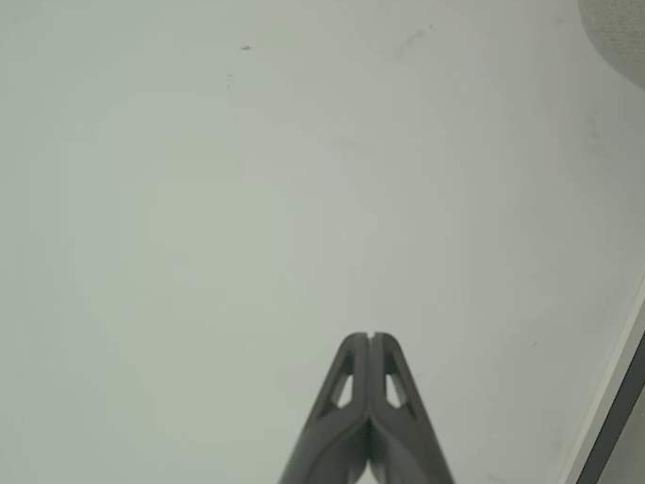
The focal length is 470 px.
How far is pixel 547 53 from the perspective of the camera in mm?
490

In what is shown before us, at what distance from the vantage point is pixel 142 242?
587 millimetres

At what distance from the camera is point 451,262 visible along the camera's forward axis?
0.570m

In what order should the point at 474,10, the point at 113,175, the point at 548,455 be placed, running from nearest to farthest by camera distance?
the point at 474,10
the point at 113,175
the point at 548,455

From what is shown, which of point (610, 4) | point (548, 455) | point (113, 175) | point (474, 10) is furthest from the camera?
point (548, 455)

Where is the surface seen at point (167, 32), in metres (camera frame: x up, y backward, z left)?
(0.207, -0.510, 0.153)

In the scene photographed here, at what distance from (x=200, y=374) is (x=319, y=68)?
1.391 feet

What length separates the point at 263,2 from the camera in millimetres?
495

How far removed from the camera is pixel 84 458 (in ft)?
2.333

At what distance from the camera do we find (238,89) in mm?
522

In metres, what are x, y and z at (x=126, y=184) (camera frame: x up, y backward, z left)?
(0.063, -0.565, 0.222)

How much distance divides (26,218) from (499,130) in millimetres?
561

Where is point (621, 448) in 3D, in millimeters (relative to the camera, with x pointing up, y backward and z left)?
(-338, -659, -496)

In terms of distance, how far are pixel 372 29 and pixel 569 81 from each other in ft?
0.715

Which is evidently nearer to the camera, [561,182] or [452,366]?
[561,182]

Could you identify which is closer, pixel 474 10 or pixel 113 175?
pixel 474 10

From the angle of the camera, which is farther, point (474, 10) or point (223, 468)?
point (223, 468)

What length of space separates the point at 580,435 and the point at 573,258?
31.3 centimetres

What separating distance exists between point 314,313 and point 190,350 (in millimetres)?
181

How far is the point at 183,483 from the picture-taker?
0.718 meters

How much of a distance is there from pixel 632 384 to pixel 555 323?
173 mm

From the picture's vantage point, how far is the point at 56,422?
2.264ft

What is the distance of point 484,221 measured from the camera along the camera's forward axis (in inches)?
21.65
